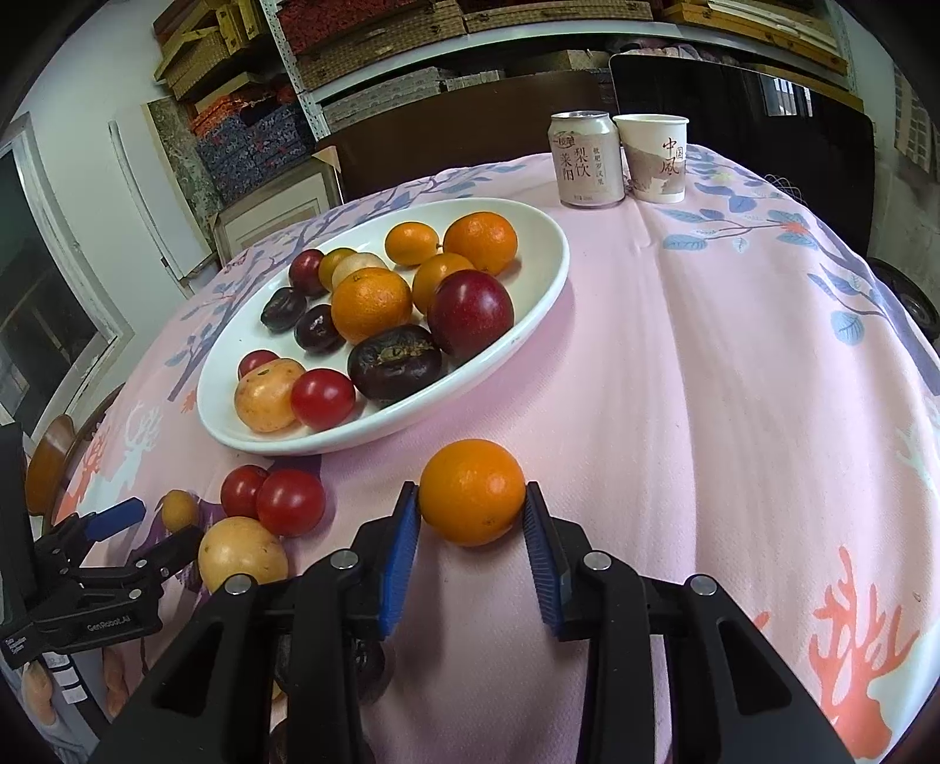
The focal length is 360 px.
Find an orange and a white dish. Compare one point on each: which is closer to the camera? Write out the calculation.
Orange: at (471, 492), depth ≈ 10.4 cm
White dish: at (530, 224), depth ≈ 21.8 cm
Depths: 10.4 < 21.8
Closer to the camera: orange
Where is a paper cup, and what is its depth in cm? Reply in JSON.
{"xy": [654, 138], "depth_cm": 21.9}
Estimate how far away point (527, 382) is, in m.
0.169
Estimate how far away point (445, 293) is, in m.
0.152
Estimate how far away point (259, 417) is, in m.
0.158
